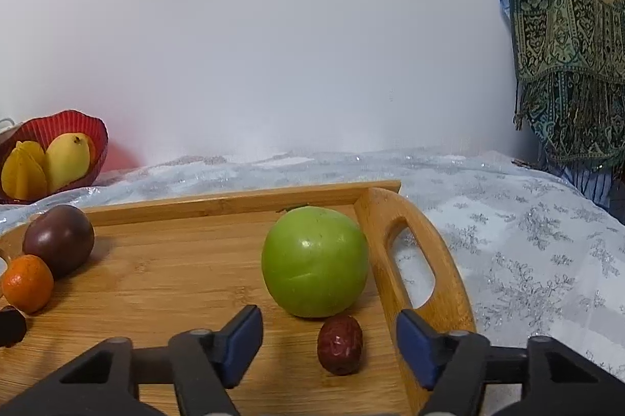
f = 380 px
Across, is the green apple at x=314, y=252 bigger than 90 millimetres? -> no
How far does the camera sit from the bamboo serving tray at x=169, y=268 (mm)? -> approx. 258 millimetres
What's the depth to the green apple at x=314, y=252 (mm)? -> approx. 184 millimetres
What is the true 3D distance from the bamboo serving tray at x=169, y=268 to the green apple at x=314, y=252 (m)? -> approx. 0.133 metres
